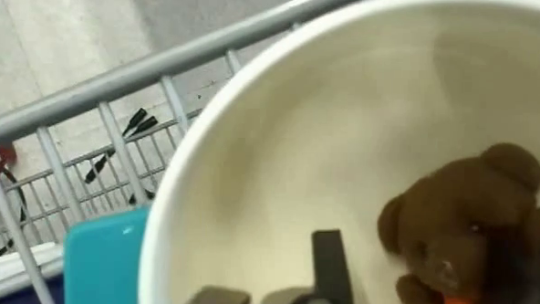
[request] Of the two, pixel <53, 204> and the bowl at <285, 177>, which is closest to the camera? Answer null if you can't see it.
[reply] the bowl at <285, 177>
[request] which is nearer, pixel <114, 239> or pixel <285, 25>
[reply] pixel <114, 239>
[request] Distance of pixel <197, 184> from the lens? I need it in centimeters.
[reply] 15.0 centimeters
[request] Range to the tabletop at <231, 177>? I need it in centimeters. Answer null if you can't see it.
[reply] null
